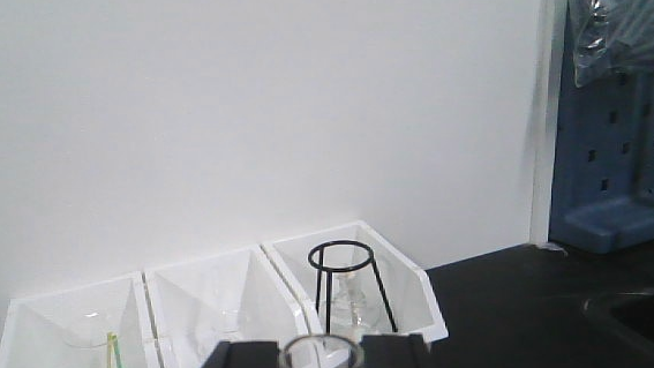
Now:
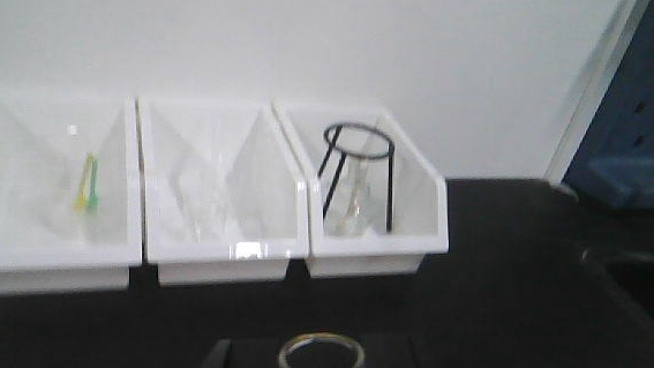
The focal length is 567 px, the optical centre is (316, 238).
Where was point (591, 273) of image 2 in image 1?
[596, 319]
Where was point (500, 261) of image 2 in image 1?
[506, 330]
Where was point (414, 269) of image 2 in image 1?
hidden
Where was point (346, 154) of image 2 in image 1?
[332, 270]
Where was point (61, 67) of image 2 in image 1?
[73, 266]
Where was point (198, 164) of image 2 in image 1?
[209, 315]
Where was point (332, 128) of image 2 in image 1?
[315, 251]
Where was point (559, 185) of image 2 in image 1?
[546, 244]
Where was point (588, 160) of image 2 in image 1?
[564, 215]
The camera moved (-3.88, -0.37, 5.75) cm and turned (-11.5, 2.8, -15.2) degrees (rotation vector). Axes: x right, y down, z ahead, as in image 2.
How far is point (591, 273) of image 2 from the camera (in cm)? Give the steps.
Match in image 1: (596, 319)
Lens distortion: small
With the camera's turn undone = (596, 319) rotated by (11.5, -2.8, 15.2) degrees = (543, 269)
Shift in x = 543 - 591 = -48 px
Pixels from centre = 543 - 316 = 227 px
Depth = (focal length * move right - pixels from centre * move ahead) / shift = (567 * (-3.88) - 227 * 5.75) / (-48) = (-2199.96 - 1305.25) / (-48) = -3505.21 / (-48) = 73.0 cm
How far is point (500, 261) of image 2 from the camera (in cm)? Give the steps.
Match in image 1: (506, 330)
Lens distortion: small
With the camera's turn undone = (506, 330) rotated by (11.5, -2.8, 15.2) degrees = (458, 258)
Shift in x = 458 - 500 = -42 px
Pixels from centre = 458 - 316 = 142 px
Depth = (focal length * move right - pixels from centre * move ahead) / shift = (567 * (-3.88) - 142 * 5.75) / (-42) = (-2199.96 - 816.5) / (-42) = -3016.46 / (-42) = 71.8 cm
